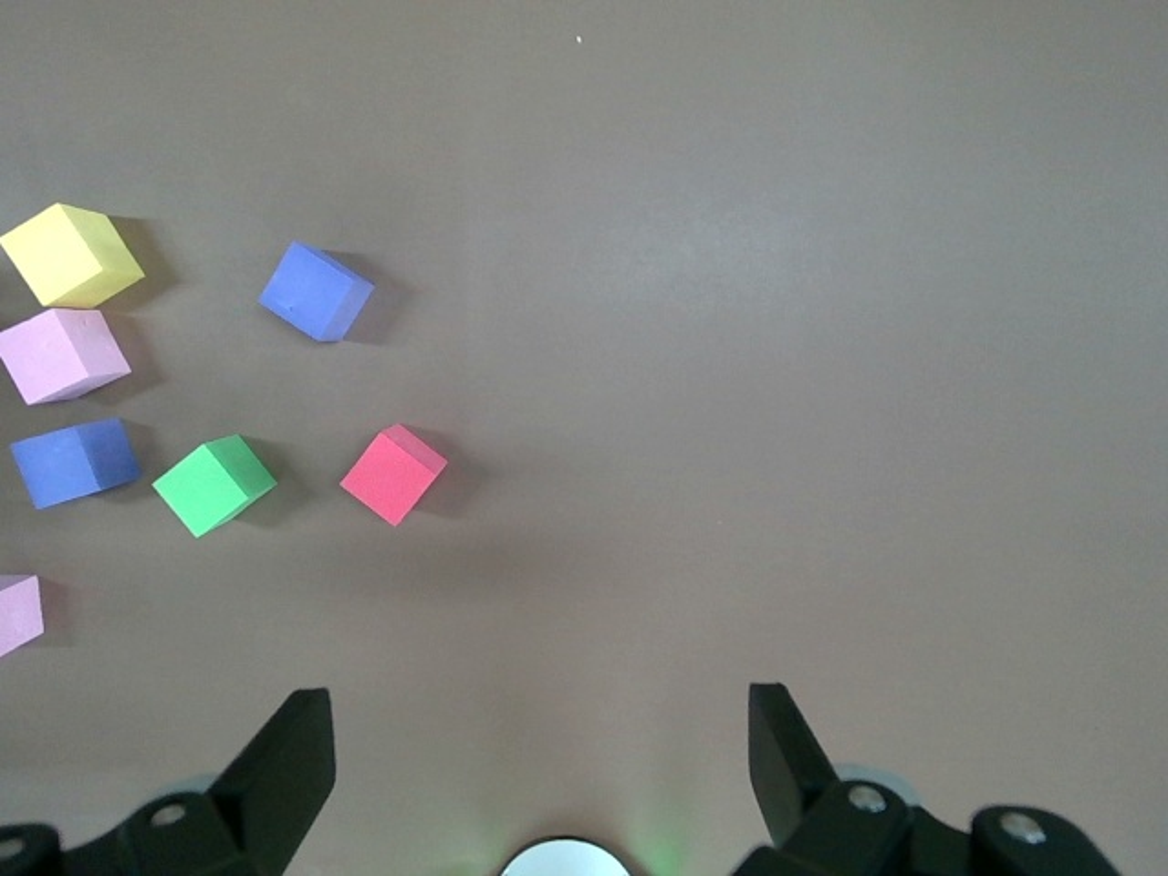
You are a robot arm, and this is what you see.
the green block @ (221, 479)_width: 80mm
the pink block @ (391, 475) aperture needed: 59mm
